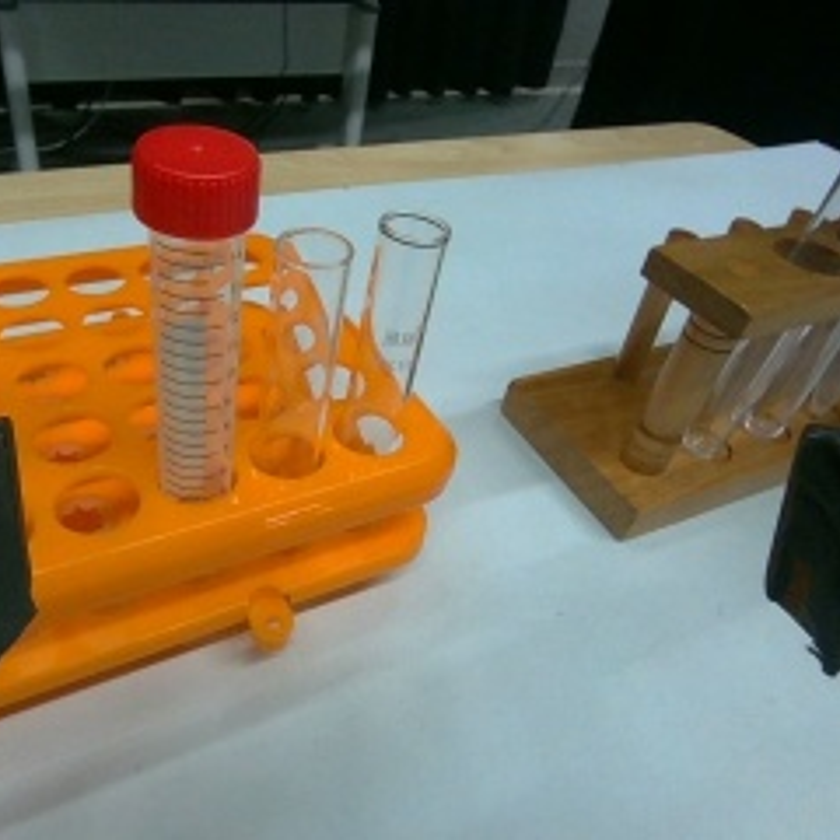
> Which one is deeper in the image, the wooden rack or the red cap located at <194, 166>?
the wooden rack
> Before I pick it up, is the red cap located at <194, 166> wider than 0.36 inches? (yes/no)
yes
